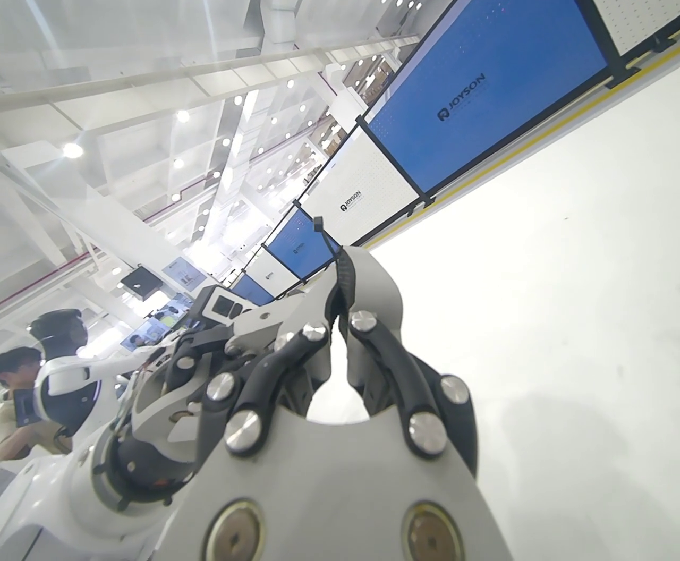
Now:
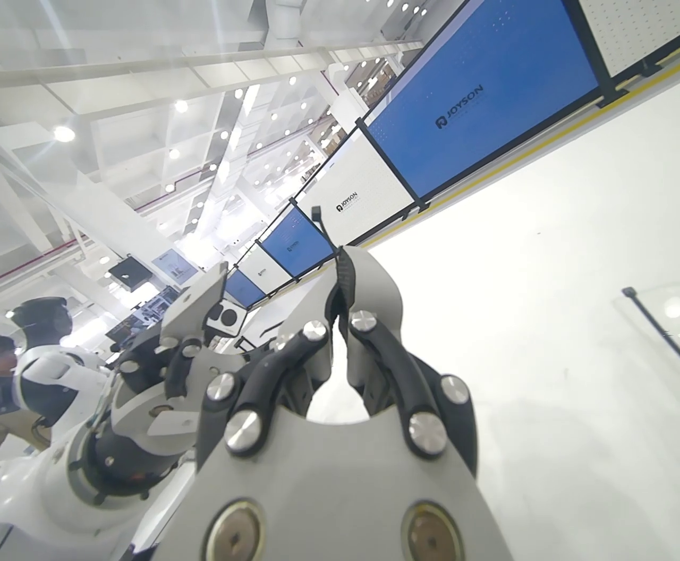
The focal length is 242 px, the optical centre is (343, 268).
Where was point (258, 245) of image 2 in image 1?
[264, 248]
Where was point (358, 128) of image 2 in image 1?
[358, 126]
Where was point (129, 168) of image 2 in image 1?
[135, 180]
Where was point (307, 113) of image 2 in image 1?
[307, 116]
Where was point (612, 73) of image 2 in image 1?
[621, 51]
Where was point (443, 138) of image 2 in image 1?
[445, 130]
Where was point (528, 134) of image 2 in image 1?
[535, 120]
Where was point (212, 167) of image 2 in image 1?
[216, 174]
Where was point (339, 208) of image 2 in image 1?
[343, 208]
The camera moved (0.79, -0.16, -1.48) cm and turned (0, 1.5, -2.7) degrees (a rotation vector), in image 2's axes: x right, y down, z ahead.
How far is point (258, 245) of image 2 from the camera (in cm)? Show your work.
Match in image 1: (264, 248)
Lens distortion: small
Corrected for the turn = (264, 248) rotated by (0, -1.5, 2.7) degrees = (258, 244)
Parallax in y = 244 - 245 = -1 px, too small to triangulate
Estimated depth: about 356.7 cm
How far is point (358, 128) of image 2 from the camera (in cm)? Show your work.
Match in image 1: (358, 126)
Lens distortion: small
Corrected for the turn = (358, 126) rotated by (0, -1.5, 2.7) degrees = (358, 127)
Parallax in y = 127 - 128 = -1 px, too small to triangulate
Estimated depth: about 232.5 cm
